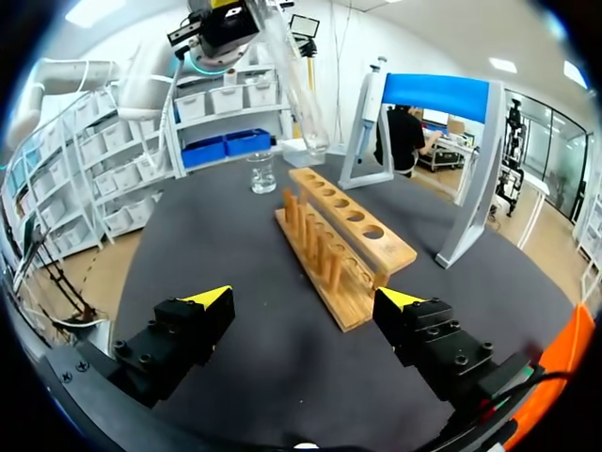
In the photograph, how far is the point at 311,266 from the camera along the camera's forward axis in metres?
0.24

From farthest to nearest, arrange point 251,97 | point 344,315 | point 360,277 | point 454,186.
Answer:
point 454,186 > point 251,97 > point 360,277 > point 344,315

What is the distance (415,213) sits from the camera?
353 mm

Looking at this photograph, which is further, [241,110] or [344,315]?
[241,110]

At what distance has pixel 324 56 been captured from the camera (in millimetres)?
1903

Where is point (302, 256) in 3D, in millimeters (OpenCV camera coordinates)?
(-3, 49, 260)

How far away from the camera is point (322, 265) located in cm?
22.0

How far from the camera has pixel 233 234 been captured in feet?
1.07

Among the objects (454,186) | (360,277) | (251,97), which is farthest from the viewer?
(454,186)

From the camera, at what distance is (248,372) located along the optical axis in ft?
0.47

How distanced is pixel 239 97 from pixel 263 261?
1.66 metres

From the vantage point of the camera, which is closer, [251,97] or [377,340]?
[377,340]

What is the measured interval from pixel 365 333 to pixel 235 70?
1946 millimetres

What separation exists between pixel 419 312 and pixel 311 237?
174 millimetres

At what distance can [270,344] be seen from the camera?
170 mm

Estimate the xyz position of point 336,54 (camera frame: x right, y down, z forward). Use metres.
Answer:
(0.413, -2.182, 1.919)

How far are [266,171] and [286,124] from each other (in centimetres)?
200.0

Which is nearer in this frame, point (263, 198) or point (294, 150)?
point (263, 198)

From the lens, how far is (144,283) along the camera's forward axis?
0.22 m

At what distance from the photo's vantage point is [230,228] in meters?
0.34

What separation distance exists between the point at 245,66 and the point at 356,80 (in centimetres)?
165.6

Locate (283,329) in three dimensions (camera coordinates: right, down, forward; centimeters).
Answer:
(-2.2, 11.4, 18.5)

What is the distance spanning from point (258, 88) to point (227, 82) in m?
0.30
